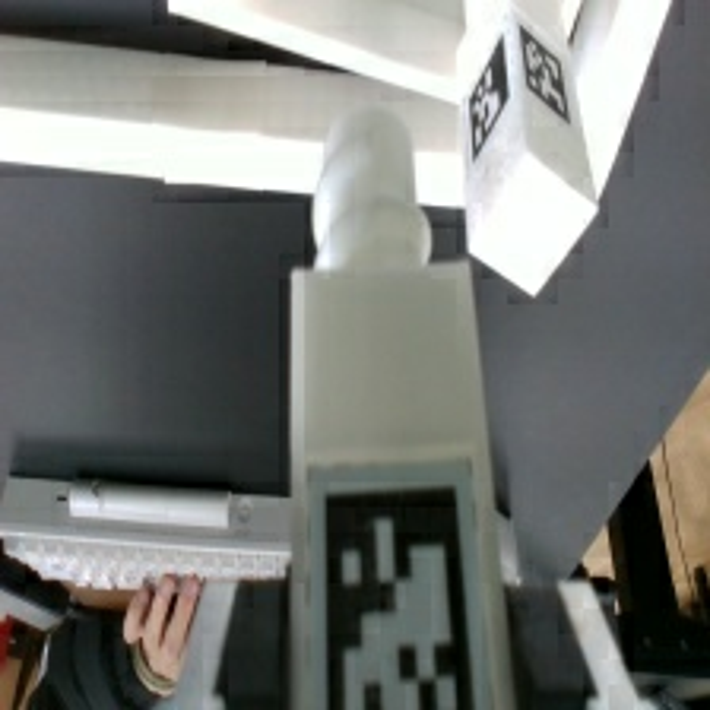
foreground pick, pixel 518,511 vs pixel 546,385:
pixel 546,385
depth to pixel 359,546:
7.3cm
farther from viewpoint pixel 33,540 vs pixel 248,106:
pixel 33,540
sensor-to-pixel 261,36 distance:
21.9cm
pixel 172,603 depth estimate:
53.4cm
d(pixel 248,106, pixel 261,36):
3.2cm
